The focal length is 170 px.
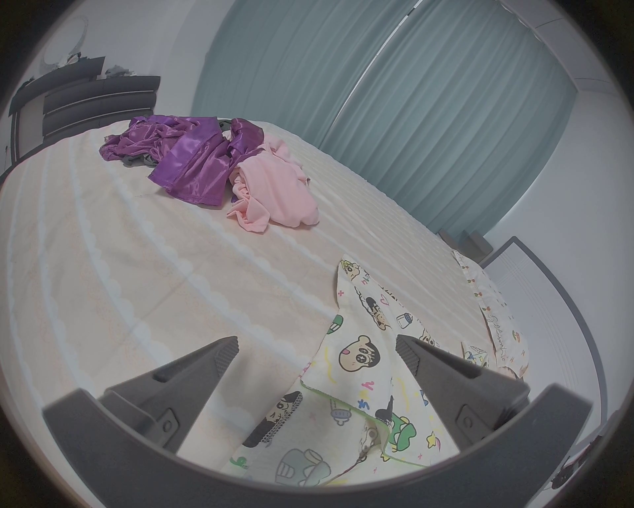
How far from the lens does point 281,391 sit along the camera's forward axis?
129mm

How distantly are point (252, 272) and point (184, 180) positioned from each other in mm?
188

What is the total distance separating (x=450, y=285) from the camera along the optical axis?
0.534 meters

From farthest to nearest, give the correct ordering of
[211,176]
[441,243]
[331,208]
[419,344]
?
[441,243] > [331,208] > [211,176] > [419,344]

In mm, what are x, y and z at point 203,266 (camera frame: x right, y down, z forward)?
(-129, 15, 176)

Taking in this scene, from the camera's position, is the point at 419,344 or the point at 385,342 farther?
the point at 385,342

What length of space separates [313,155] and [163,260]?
0.875 meters

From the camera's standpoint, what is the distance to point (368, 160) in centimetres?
121.7

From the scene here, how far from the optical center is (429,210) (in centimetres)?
128.0

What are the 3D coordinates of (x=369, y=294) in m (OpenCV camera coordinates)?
(0.087, 0.064, 0.261)

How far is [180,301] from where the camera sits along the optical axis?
0.138 m

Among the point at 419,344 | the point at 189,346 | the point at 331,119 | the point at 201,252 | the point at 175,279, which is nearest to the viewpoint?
the point at 419,344

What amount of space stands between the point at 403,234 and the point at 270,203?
1.796ft

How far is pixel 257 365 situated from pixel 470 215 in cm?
183.9

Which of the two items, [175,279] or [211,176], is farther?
[211,176]

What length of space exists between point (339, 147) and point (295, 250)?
1.302 meters

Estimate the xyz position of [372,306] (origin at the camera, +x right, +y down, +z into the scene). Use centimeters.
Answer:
(8.5, 7.8, 24.2)

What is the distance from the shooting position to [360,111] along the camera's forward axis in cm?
103.0

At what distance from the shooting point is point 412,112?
35.96 inches

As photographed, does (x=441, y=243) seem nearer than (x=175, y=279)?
No

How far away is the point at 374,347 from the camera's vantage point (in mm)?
185

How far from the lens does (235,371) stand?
0.124 metres

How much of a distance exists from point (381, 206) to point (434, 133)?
91.0 cm
